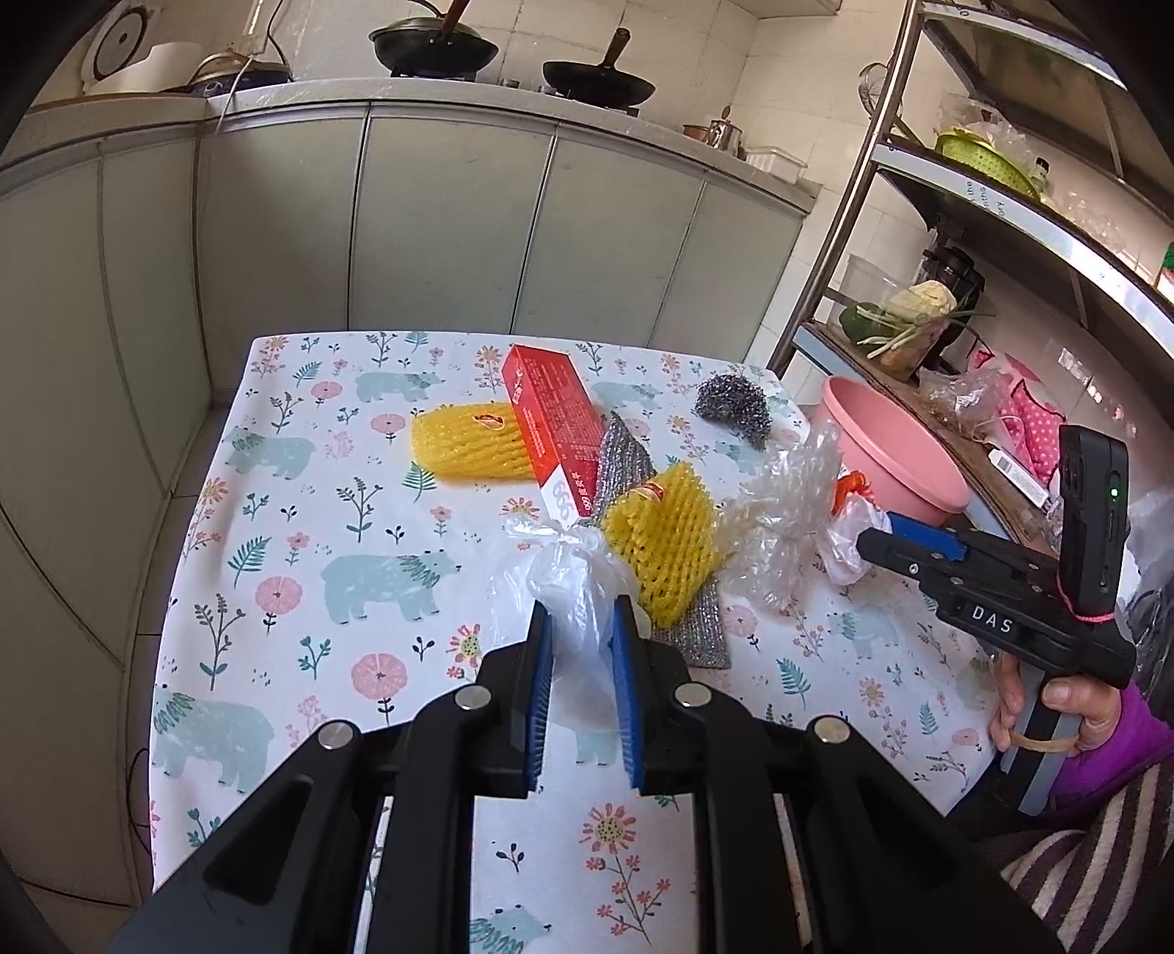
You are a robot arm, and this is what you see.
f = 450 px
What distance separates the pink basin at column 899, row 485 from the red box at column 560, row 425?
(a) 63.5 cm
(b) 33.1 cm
(b)
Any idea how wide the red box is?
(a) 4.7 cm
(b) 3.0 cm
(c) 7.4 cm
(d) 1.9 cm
(a)
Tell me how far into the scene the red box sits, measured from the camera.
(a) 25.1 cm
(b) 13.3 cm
(a)
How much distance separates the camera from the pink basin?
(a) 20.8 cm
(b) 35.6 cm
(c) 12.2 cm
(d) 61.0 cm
(b)
